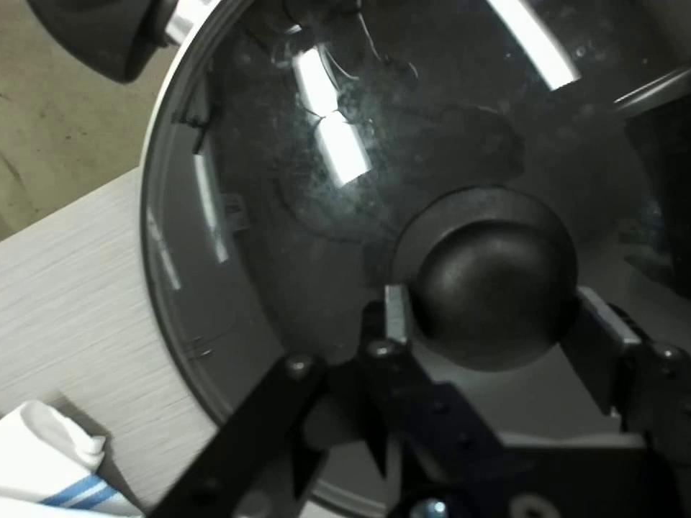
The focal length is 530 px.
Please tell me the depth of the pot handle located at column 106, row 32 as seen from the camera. about 18.9 centimetres
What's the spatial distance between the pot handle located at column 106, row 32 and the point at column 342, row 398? about 15.4 centimetres
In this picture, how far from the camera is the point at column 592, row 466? about 8.8 centimetres
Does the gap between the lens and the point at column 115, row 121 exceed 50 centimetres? yes
